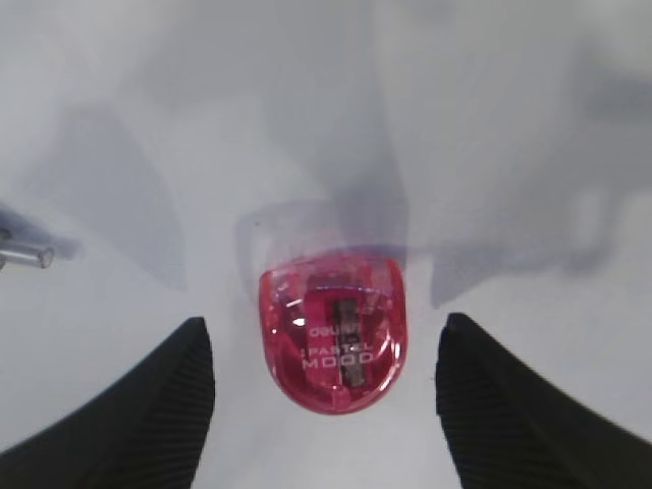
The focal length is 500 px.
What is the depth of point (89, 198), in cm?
12.6
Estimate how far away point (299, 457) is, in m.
0.157
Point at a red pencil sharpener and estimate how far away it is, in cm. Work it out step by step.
Position in the image: (333, 325)
Opposite edges: (328, 255), (342, 413)
Span in pixels = √((342 − 328)² + (413 − 255)²) = 159 px
Actual span ≈ 4.0 cm
Depth = focal length × actual span / span in pixels = 500 × 4.0 / 159 = 12.6 cm
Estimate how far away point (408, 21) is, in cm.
11.5
